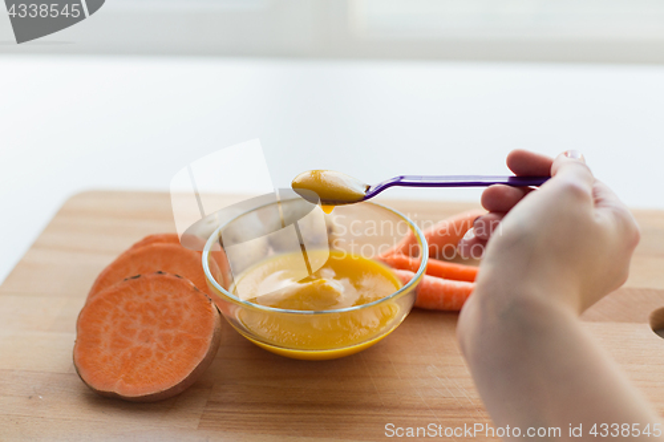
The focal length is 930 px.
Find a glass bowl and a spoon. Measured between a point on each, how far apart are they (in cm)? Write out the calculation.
Glass bowl: at (318, 236), depth: about 48.1 cm
Spoon: at (363, 191), depth: about 44.9 cm
Gap in the image plane: about 3.2 cm
Depth gap = 48.1 - 44.9 = 3.2 cm
Straight-line distance = sqrt(gap in the image plane^2 + depth gap^2) = sqrt(3.2^2 + 3.2^2) = 4.5 cm
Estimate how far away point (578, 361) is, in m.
0.325
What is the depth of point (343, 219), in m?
0.494
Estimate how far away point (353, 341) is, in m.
0.417
